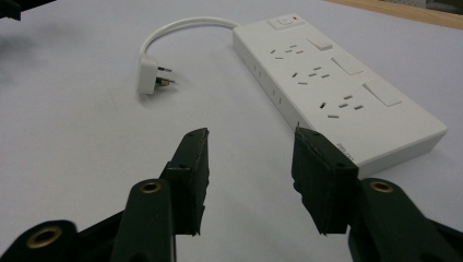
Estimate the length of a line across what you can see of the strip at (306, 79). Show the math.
Physical size ≈ 21.7 cm
Endpoints: (237, 28), (411, 158)
Apparent size = √((411 − 237)² + (158 − 28)²) = 217 px
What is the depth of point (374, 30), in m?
0.305
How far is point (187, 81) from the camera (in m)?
0.265
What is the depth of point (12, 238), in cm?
16.3
